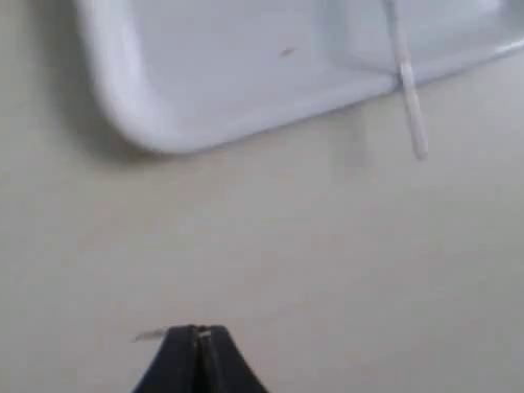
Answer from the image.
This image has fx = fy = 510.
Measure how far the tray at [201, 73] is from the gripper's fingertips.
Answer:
Roughly 4.6 inches.
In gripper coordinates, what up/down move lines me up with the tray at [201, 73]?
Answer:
Up 2.3 inches.
